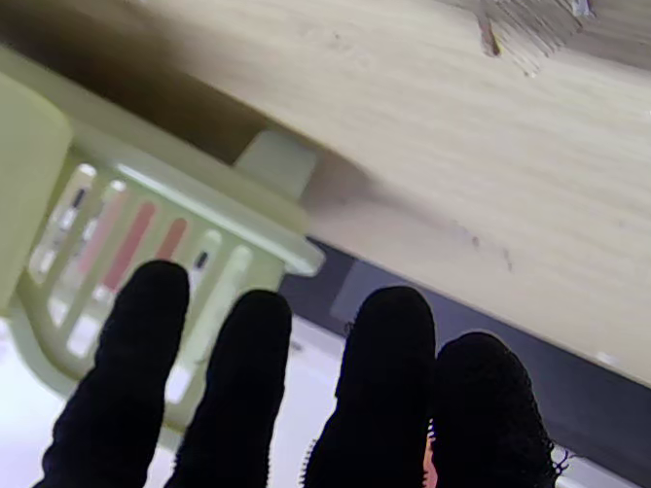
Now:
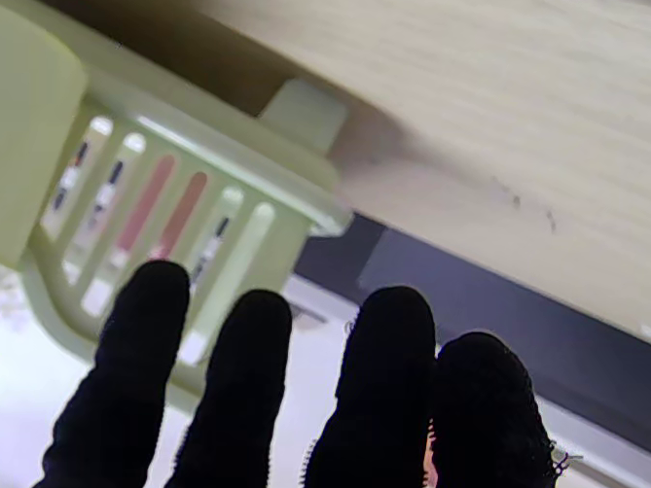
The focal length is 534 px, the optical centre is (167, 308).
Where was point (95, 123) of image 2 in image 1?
[80, 169]
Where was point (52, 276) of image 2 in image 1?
[38, 319]
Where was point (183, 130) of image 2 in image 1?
[164, 179]
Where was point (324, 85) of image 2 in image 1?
[295, 136]
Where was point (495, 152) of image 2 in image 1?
[454, 200]
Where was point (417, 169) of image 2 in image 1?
[384, 210]
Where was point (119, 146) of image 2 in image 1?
[102, 192]
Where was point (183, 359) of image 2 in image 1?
[166, 396]
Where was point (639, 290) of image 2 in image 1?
[592, 322]
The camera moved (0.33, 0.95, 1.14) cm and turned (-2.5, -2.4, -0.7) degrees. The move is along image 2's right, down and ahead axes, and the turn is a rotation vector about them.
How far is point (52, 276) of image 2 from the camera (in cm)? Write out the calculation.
Match in image 1: (38, 319)
Lens distortion: small
Corrected for the turn = (38, 319) rotated by (2.5, 2.4, 0.7) degrees = (61, 294)
Parallax in y = 294 - 276 = 18 px
Pixels from centre = 294 - 308 = -14 px
Depth = (focal length · move down - pixels from centre · move ahead) / parallax = (534 · 0.95 - (-14) · 1.14) / 18 = (507.3 - (-15.96)) / 18 = 523.26 / 18 = 29.1 cm
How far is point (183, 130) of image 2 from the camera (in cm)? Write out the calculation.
Match in image 1: (164, 179)
Lens distortion: small
Corrected for the turn = (164, 179) rotated by (2.5, 2.4, 0.7) degrees = (188, 154)
Parallax in y = 154 - 130 = 24 px
Pixels from centre = 154 - 308 = -154 px
Depth = (focal length · move down - pixels from centre · move ahead) / parallax = (534 · 0.95 - (-154) · 1.14) / 24 = (507.3 - (-175.56)) / 24 = 682.86 / 24 = 28.5 cm
